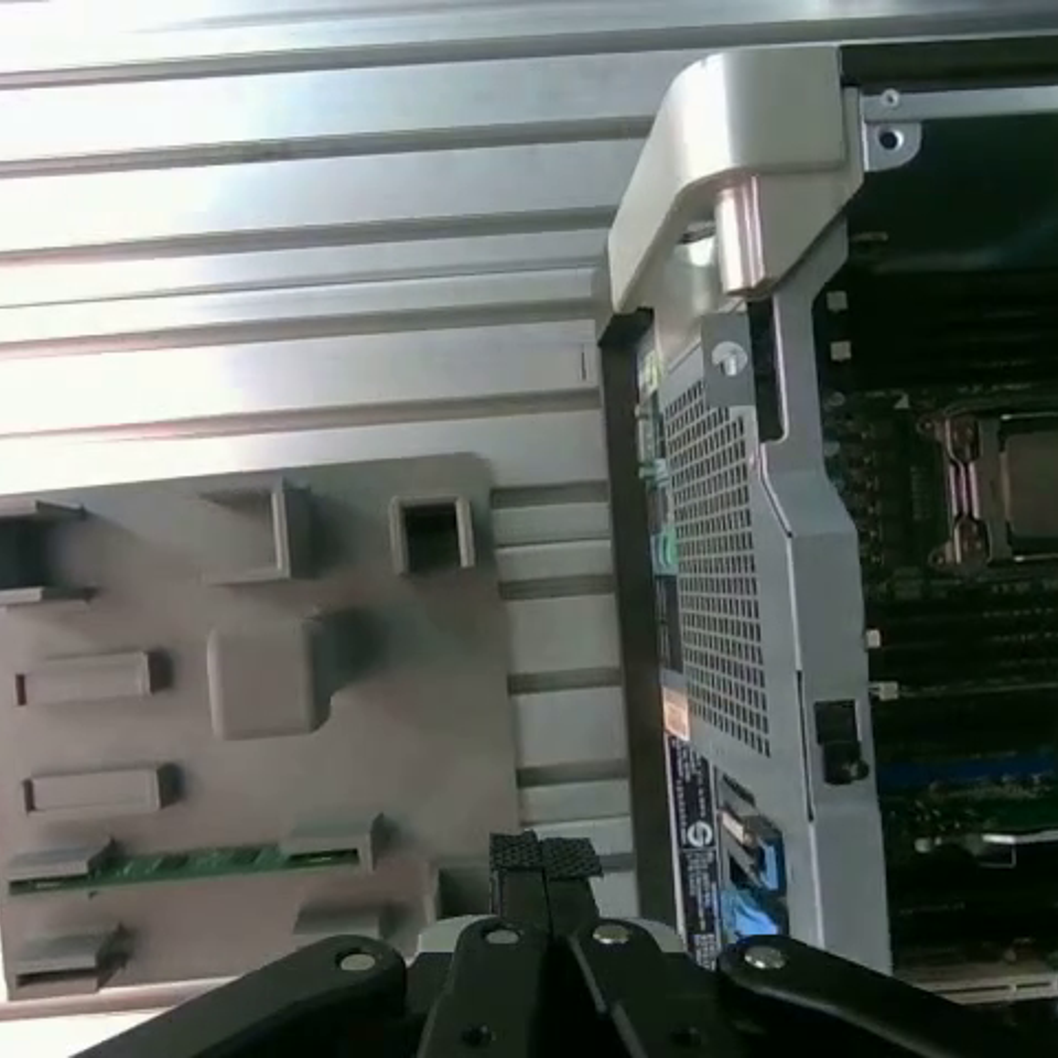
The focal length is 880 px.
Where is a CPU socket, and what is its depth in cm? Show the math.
Pixel: (1045, 479)
Edge pixels: (1036, 405), (1050, 561)
Span in pixels = sqrt((1050 - 1036)^2 + (561 - 405)^2) = 157 px
Real span ≈ 6.4 cm
Depth = focal length * real span / span in pixels = 880 * 6.4 / 157 = 35.9 cm
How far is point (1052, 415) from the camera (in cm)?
35.6
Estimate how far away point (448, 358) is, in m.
0.375
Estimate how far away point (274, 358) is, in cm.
37.3
